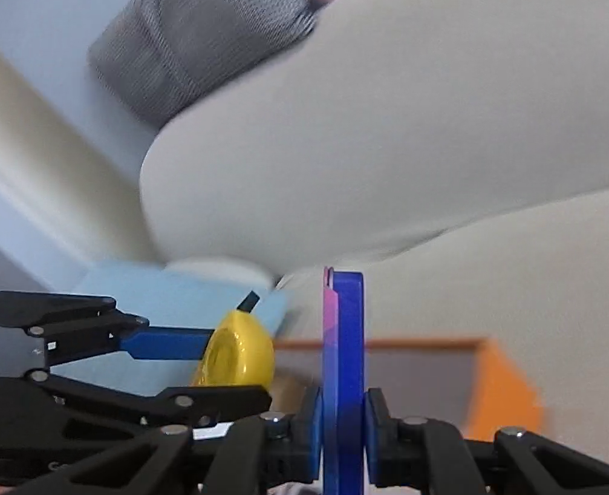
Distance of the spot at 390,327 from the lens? 48.6 centimeters
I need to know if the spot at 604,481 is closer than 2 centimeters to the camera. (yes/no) no
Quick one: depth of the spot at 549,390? 30.7 centimeters
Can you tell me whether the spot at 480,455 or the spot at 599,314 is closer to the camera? the spot at 480,455
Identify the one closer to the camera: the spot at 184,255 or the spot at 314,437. the spot at 314,437
